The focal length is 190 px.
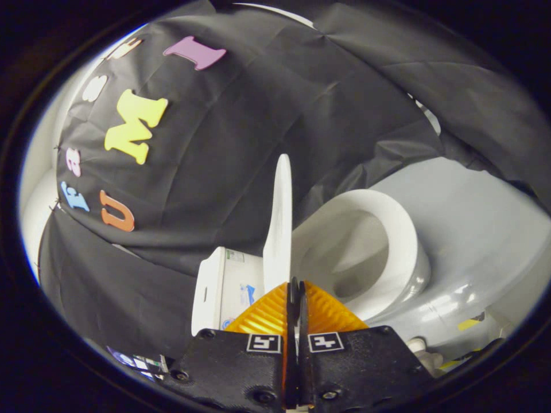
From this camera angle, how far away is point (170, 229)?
1.070 metres

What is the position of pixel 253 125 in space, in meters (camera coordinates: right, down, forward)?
(-0.111, -0.440, 0.796)

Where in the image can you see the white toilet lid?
[282, 229]

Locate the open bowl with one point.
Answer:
(351, 260)

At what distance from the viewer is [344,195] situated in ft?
1.392

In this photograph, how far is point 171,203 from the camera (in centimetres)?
96.2

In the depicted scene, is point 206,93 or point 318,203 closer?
point 206,93

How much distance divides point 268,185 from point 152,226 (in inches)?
32.48

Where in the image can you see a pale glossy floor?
(473, 229)

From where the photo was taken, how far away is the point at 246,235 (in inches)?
49.19

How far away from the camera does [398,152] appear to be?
769mm

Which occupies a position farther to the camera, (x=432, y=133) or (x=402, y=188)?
(x=402, y=188)

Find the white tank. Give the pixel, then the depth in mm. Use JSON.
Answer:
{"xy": [217, 286], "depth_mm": 462}

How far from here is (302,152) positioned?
941mm

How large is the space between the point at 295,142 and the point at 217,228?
30.12 inches

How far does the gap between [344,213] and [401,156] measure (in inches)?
26.37

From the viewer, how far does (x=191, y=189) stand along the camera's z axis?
941 mm

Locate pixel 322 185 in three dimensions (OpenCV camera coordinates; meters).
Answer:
(0.287, -0.148, 1.100)

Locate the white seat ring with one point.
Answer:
(404, 234)

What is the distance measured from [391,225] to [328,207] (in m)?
0.193

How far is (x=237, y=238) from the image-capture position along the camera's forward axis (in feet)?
4.090
